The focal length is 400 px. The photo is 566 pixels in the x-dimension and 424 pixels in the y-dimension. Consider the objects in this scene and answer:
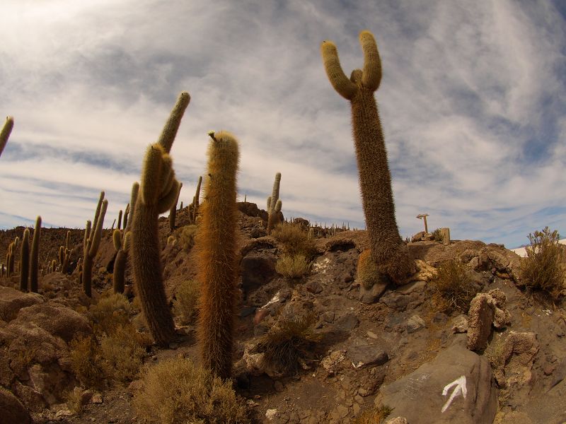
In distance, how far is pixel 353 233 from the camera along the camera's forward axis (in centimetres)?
1159

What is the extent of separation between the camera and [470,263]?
27.9 ft

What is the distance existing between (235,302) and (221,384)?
1.46 metres

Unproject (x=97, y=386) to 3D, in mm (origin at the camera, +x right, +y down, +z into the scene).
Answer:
(-3798, 3595, 8172)

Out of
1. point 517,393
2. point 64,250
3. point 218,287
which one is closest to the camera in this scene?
point 517,393

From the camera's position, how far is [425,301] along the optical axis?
27.1 ft

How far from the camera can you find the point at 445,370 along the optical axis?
19.8 ft

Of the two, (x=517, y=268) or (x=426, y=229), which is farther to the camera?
(x=426, y=229)

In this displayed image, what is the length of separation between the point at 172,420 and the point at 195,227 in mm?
12586

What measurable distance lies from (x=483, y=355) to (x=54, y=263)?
2467 cm

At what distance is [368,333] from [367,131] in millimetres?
4501

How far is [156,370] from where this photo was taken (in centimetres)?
693

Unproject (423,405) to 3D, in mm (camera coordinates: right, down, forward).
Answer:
(1985, 2744, 5625)

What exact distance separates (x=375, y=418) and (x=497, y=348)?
2394 millimetres

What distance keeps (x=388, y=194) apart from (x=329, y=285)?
112 inches

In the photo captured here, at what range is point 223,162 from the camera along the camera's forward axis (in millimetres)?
7461

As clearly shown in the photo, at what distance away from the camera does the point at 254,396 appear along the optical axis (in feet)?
23.4

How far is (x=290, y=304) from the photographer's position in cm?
989

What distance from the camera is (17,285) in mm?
18297

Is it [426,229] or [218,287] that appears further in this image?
[426,229]

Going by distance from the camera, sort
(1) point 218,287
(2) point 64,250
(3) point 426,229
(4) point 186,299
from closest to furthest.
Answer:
(1) point 218,287
(4) point 186,299
(3) point 426,229
(2) point 64,250

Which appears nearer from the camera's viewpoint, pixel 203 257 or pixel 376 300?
pixel 203 257

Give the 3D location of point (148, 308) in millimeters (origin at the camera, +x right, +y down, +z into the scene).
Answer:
(-3229, 2326, 9586)
